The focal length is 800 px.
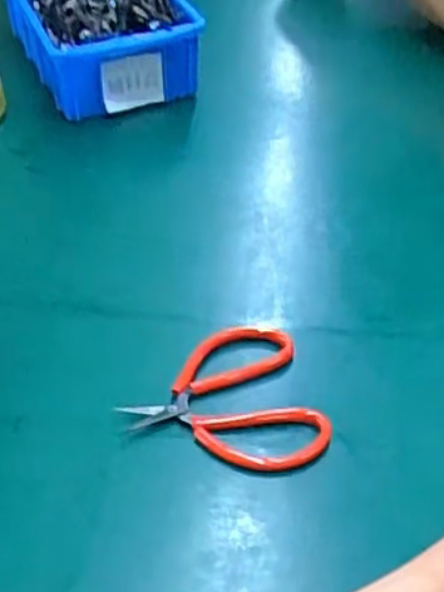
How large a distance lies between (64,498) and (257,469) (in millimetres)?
113

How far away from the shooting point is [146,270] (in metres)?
0.598

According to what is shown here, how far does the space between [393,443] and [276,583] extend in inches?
5.05

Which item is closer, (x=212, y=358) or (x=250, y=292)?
(x=212, y=358)

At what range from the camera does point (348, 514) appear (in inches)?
17.39

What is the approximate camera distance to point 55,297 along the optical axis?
0.584m

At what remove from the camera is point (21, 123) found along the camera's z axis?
748mm

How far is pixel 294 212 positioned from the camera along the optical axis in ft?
2.141

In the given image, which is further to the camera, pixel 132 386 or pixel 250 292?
pixel 250 292

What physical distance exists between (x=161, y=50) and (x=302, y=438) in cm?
40.3

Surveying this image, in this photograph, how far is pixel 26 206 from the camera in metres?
0.657

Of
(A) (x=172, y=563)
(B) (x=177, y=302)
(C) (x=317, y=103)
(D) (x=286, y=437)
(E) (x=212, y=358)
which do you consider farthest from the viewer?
(C) (x=317, y=103)

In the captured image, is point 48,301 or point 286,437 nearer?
point 286,437

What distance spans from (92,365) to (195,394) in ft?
0.239

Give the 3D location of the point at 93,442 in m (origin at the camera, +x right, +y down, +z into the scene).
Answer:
(-0.077, 0.088, 0.473)

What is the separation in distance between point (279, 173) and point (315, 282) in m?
0.147

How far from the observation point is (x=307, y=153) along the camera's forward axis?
0.734m

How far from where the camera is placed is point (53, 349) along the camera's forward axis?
0.541 metres

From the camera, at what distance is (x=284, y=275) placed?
0.588 metres

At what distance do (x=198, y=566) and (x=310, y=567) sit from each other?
0.060 m

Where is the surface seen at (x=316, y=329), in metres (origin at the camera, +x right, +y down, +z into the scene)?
(0.064, 0.024, 0.546)

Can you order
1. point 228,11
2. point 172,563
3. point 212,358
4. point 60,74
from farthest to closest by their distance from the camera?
point 228,11 → point 60,74 → point 212,358 → point 172,563

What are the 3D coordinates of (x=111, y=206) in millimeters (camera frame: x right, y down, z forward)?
(-87, -66, 658)
